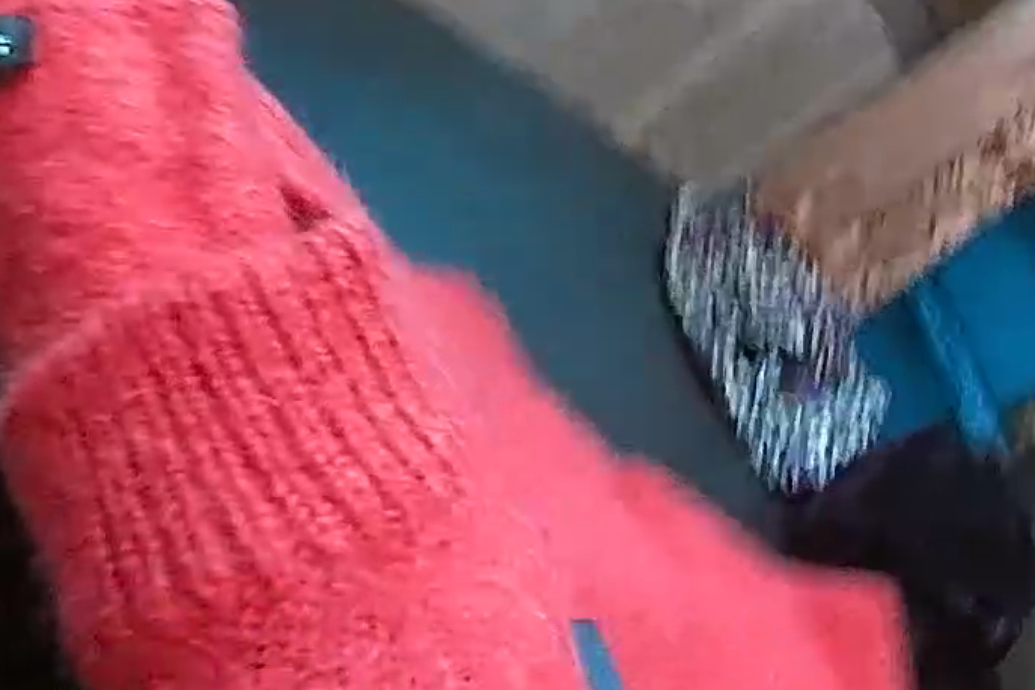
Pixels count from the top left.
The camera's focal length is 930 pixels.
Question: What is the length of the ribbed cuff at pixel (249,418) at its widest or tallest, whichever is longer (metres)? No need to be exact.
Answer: 0.04 m

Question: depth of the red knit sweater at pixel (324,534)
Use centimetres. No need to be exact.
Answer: 8 cm

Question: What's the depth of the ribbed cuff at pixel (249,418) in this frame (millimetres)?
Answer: 84 mm

